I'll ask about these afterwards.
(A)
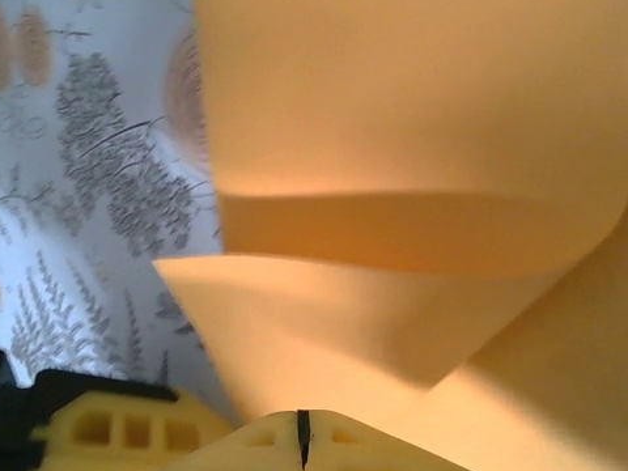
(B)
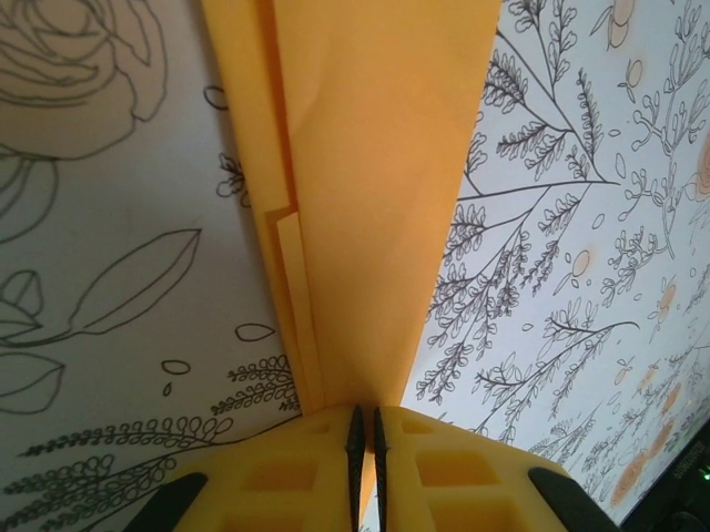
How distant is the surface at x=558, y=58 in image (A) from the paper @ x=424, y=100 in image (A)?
24 millimeters.

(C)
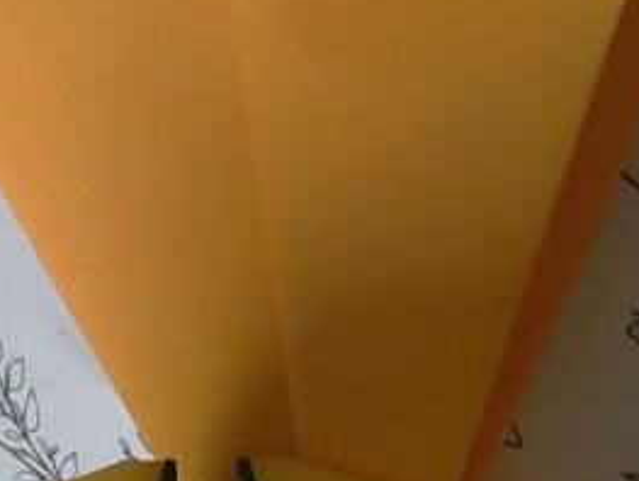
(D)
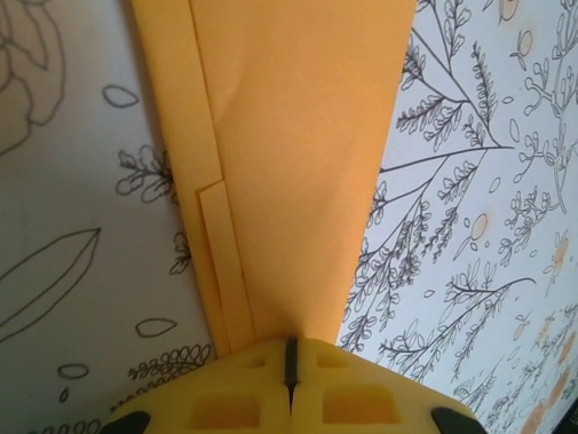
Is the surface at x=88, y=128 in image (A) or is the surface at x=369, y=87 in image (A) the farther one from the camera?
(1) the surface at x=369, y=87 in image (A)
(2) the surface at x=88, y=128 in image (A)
2

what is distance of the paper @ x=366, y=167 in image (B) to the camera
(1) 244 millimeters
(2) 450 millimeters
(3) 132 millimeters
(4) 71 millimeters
4

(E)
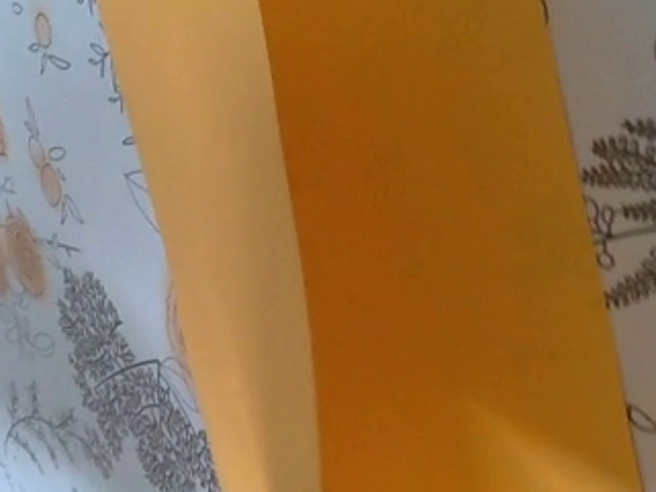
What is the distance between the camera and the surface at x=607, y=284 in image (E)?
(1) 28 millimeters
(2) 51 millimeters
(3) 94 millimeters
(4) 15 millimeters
3

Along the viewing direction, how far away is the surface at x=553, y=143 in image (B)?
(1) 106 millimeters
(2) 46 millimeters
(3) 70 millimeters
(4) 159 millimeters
1

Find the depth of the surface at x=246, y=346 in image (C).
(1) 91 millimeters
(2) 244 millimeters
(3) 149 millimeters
1

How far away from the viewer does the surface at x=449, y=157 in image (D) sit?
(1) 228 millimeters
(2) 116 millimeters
2

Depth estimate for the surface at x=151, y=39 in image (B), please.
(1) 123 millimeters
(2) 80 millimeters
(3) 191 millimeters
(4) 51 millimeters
4

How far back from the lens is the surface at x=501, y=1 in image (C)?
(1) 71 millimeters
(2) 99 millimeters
1

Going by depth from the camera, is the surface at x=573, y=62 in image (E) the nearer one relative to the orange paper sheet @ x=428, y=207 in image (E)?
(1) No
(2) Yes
2

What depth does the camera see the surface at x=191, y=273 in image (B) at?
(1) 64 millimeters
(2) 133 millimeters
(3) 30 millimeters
1

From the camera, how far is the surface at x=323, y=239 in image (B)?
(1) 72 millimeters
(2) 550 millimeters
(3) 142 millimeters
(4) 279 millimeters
1

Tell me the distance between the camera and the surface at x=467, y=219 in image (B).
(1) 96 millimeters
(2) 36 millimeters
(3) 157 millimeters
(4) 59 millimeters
1

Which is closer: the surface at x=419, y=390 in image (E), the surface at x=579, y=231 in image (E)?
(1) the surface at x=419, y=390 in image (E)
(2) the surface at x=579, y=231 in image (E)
2

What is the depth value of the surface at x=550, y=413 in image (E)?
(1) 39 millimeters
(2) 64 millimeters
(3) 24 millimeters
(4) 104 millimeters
4

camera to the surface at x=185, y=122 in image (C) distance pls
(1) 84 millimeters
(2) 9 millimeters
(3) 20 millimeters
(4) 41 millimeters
1

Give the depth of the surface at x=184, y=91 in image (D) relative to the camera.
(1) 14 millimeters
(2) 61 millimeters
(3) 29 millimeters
2

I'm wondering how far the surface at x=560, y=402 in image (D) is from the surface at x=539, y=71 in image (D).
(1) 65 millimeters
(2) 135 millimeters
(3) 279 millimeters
3

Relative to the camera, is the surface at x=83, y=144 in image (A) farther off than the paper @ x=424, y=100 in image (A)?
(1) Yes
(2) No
1

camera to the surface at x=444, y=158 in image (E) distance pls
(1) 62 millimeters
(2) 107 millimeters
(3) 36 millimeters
2

